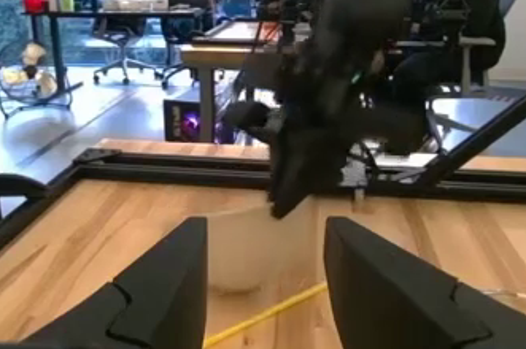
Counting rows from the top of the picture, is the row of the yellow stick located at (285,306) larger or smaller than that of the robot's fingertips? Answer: larger
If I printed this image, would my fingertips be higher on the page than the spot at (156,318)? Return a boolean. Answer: true
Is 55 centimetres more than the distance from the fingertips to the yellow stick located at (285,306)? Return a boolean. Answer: true
